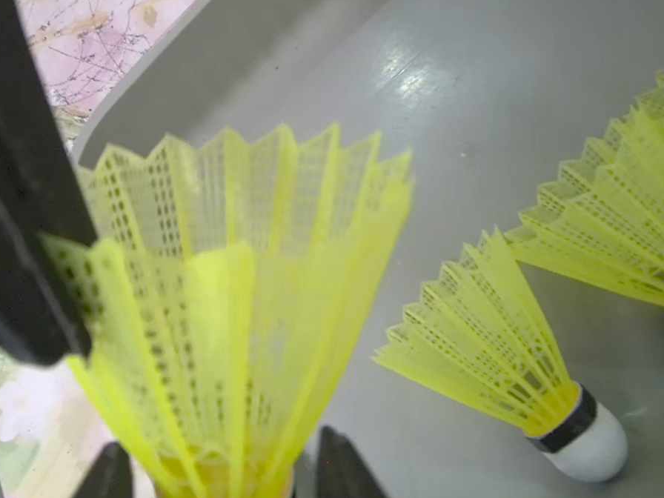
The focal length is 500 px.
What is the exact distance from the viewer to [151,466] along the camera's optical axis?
0.071 metres

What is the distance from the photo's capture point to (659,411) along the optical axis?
21.2 cm

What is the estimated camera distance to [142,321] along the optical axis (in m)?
0.057

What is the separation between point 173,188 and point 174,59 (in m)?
0.170

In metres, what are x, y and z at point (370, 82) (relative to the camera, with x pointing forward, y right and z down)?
(0.270, 0.019, -0.084)

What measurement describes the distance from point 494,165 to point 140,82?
0.174 metres

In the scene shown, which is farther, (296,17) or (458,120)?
(296,17)

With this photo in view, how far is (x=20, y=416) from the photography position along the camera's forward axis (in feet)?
0.898

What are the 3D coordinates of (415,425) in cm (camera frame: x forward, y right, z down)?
(22.9, 3.1, 6.6)

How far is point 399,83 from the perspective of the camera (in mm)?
267

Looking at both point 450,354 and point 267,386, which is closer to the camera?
point 267,386

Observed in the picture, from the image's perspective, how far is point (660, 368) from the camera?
0.711 ft

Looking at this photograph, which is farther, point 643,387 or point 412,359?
point 643,387

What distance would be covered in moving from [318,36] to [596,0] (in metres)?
0.131

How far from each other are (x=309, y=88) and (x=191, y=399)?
23.7cm

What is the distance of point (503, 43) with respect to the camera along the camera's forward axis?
0.258 m

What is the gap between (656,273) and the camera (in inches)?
7.65
